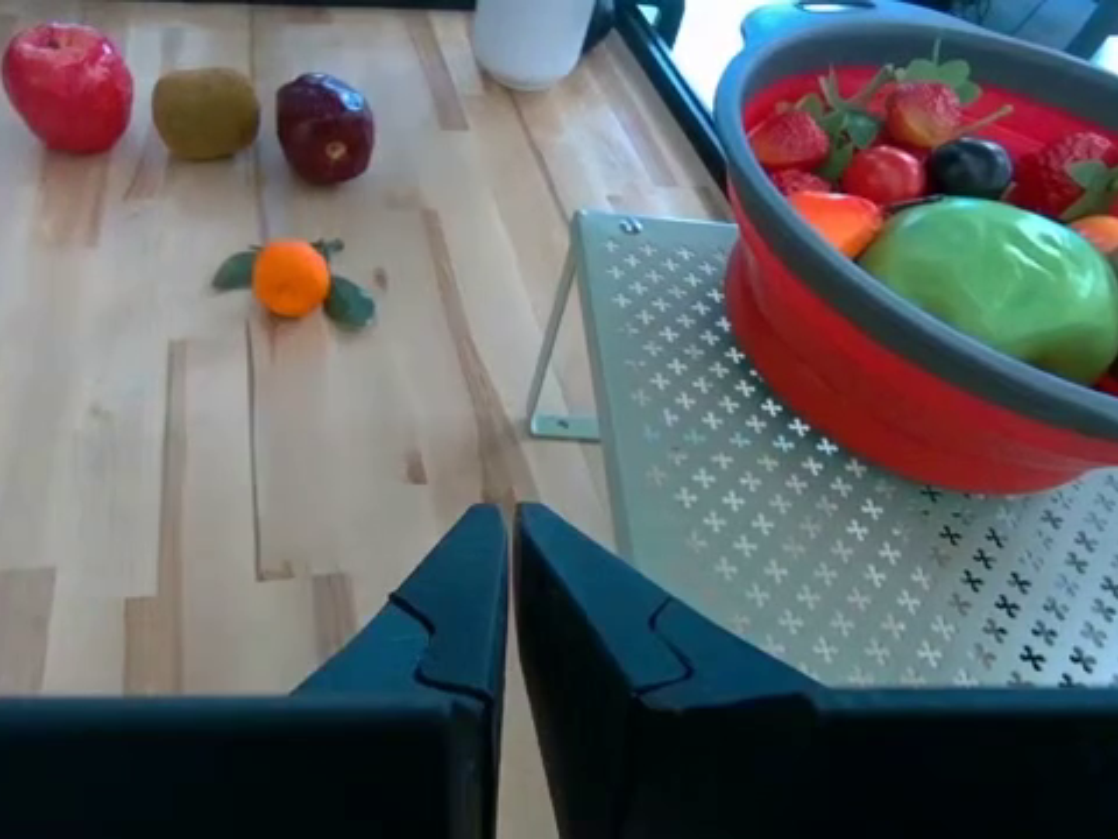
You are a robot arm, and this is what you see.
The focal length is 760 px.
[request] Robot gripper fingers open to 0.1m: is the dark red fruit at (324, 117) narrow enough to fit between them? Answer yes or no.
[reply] Yes.
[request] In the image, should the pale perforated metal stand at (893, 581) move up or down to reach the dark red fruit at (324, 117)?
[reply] up
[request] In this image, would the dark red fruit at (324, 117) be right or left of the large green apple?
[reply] left
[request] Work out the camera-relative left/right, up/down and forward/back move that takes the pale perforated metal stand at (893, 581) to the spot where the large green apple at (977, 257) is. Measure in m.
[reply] right by 0.015, then up by 0.094, then back by 0.015
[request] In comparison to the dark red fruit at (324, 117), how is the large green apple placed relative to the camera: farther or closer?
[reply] closer
